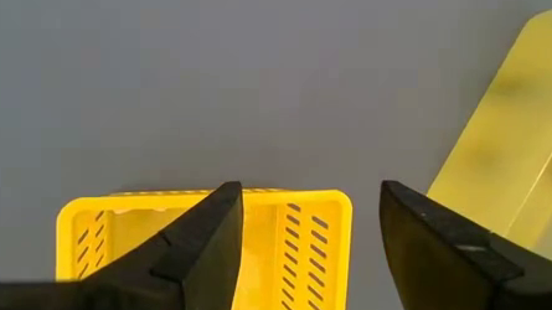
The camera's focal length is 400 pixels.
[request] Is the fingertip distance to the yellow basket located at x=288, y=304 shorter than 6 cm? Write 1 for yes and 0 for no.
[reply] 0
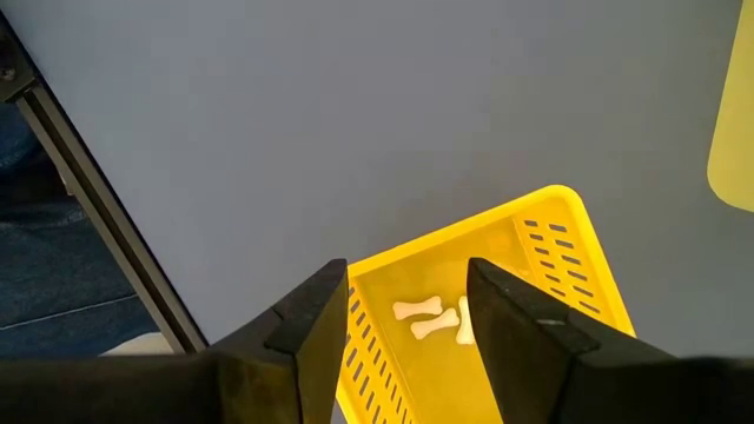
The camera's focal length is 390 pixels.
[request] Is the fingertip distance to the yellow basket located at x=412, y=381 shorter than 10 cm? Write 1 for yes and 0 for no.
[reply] 0
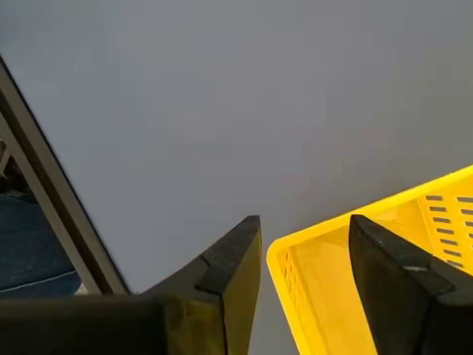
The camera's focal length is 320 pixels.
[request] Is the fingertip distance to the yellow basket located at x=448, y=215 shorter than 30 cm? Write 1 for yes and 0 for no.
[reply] 1
